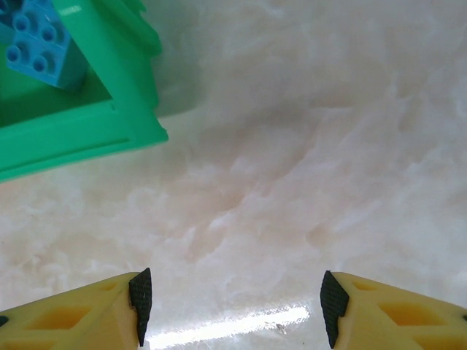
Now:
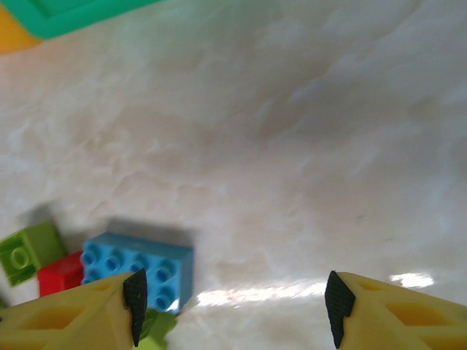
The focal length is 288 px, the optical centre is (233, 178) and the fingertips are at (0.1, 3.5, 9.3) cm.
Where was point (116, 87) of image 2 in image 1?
[51, 214]
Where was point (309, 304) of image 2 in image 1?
out of view
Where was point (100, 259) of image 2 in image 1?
out of view
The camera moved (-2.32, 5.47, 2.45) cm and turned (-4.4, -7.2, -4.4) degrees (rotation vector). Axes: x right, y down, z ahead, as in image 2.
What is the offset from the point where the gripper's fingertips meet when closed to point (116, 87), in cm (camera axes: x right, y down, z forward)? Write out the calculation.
Same point in image 1: (51, 214)
Lens distortion: small
Corrected for the turn = (51, 214) rotated by (4.4, 7.2, 4.4) degrees = (98, 178)
Disparity in y = 178 - 87 = 91 px
Pixels from centre = 178 - 178 = 0 px
Depth = (focal length * move down - pixels from centre * move ahead) / disparity = (288 * 5.47 - 0 * 2.45) / 91 = (1575.36 - 0) / 91 = 1575.36 / 91 = 17.3 cm
Right of the camera = (x - centre x) * depth / focal length = (116 - 233) * 17.3 / 288 = -7.0 cm
Down from the camera = (y - centre y) * depth / focal length = (87 - 178) * 17.3 / 288 = -5.5 cm
From the fingertips = (right, down, depth) - fingertips = (-7.0, -5.5, 17.3) - (0.1, 3.5, 9.3) = (-7.1, -9.0, 8.0) cm
Between the fingers? no
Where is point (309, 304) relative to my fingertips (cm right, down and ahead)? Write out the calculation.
Same point in image 1: out of view, so can't triangulate
Estimated depth ≈ 15.6 cm
Right of the camera = (x - centre x) * depth / focal length = (309 - 233) * 15.6 / 288 = 4.1 cm
Down from the camera = (y - centre y) * depth / focal length = (304 - 178) * 15.6 / 288 = 6.8 cm
From the fingertips = (right, down, depth) - fingertips = (4.1, 6.8, 15.6) - (0.1, 3.5, 9.3) = (4.0, 3.3, 6.3) cm
Between the fingers? no
